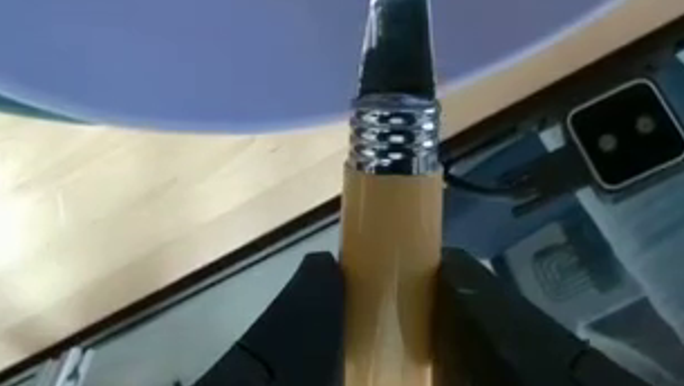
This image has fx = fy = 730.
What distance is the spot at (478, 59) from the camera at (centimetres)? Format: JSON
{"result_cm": 14}
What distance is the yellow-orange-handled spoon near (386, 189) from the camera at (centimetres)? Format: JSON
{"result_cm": 10}
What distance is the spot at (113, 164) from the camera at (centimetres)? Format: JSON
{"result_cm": 28}
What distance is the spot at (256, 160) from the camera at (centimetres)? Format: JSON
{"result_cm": 31}
